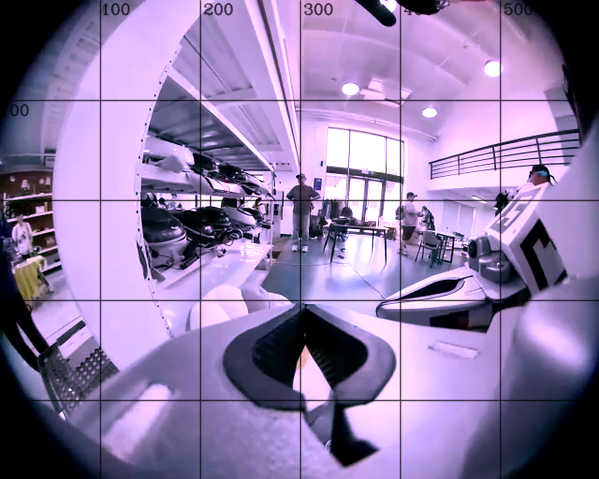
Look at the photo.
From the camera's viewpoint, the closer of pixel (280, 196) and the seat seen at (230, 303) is the seat seen at (230, 303).
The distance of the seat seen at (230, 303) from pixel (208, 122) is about 1.14 m.
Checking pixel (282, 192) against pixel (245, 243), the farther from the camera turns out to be pixel (282, 192).
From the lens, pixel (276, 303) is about 1.01 m away.
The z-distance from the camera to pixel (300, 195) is 2.89 m.
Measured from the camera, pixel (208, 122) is 0.64 m away.
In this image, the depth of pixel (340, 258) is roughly 2.88 m.
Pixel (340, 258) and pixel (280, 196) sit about 3.07 m from each other.
